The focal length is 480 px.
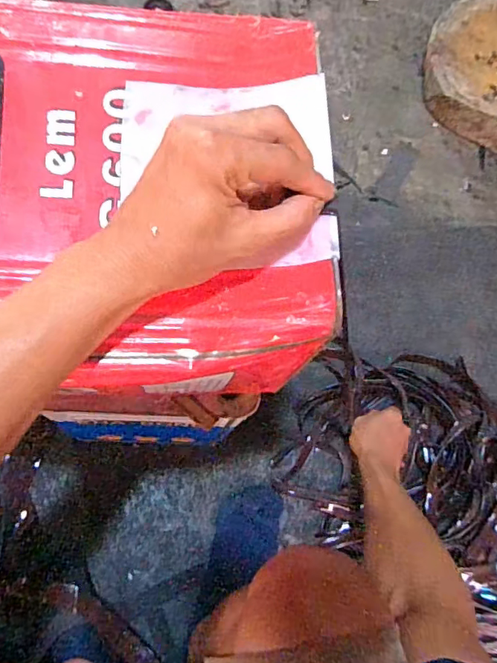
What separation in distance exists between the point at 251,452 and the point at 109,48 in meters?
0.553

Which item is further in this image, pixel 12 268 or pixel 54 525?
pixel 54 525

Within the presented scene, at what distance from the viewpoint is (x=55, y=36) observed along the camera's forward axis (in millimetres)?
323

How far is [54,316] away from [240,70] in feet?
0.738

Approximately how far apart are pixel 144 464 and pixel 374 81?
2.918ft

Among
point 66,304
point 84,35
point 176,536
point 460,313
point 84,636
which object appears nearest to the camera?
point 66,304

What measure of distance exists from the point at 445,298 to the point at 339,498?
383mm

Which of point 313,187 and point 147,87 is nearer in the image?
point 313,187

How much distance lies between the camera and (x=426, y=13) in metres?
1.101

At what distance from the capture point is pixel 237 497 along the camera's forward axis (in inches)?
27.86

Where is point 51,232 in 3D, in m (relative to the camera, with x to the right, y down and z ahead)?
(-0.125, -0.061, 0.301)

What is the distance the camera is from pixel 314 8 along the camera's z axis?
1106 millimetres

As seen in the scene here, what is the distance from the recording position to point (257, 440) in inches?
28.66

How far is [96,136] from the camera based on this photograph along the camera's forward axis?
12.63 inches

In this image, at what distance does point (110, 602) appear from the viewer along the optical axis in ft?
2.045

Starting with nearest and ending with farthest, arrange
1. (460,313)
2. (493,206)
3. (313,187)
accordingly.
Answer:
(313,187)
(460,313)
(493,206)

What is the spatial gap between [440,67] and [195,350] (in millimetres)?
925

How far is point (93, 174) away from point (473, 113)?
0.891m

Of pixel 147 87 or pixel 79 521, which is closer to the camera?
pixel 147 87

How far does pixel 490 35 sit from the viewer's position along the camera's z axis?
0.999 meters

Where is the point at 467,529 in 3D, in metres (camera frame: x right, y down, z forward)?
(0.296, 0.272, 0.661)

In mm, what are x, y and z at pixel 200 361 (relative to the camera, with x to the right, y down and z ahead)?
(-30, 19, 291)

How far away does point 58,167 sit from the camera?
1.024 ft
